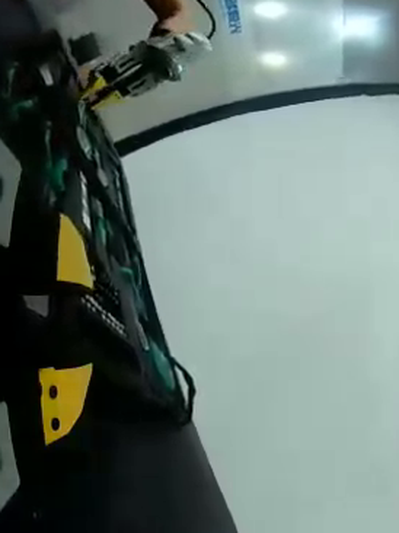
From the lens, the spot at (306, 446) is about 43.5 cm away.
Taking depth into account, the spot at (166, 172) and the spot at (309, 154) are 44.7 cm apart.
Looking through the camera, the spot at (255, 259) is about 68.4 cm away.
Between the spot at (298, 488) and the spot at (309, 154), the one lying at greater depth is the spot at (309, 154).
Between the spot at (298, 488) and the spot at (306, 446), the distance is 7.8 cm.
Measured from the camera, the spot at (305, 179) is 80.7 cm away.
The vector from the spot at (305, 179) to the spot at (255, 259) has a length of 31.2 cm.
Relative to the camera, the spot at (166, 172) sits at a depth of 96.2 cm.
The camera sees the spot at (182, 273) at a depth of 71.0 cm.
